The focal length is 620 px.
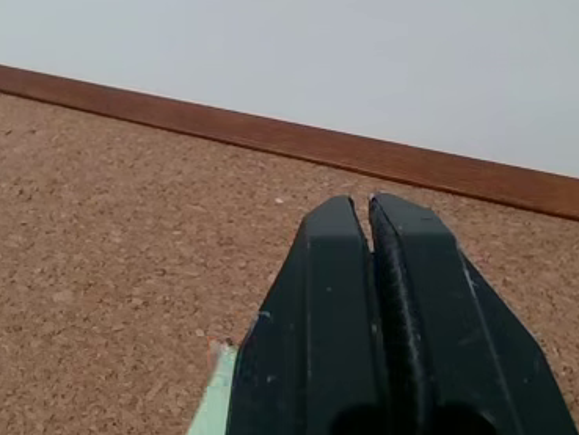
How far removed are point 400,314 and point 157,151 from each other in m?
0.182

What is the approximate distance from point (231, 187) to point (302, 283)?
148mm

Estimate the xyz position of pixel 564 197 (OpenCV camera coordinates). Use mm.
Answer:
(86, -6, 191)

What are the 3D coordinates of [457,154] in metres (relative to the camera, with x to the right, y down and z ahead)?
(0.059, -0.022, 0.214)

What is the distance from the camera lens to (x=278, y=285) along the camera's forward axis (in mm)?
74

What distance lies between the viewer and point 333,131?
0.228m

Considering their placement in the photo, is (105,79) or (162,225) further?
(105,79)

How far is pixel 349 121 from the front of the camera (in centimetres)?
23.4

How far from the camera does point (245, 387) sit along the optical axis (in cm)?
6.3

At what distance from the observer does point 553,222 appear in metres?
0.187

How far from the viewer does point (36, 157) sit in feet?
0.802

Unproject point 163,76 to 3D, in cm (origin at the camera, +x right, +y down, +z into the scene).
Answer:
(-5.6, -6.4, 27.4)

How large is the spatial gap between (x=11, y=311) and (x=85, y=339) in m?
0.028

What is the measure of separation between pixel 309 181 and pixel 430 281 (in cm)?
14.6

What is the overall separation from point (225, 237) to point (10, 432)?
0.079m

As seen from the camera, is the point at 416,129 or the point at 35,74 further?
the point at 35,74

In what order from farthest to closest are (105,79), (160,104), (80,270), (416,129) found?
1. (105,79)
2. (160,104)
3. (416,129)
4. (80,270)

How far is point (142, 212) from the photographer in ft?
0.699

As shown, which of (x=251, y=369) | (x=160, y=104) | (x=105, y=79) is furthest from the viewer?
(x=105, y=79)

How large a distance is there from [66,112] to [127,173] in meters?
0.061

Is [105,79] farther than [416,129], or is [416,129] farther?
[105,79]

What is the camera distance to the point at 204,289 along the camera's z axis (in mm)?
185

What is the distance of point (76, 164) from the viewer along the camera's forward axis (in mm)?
238
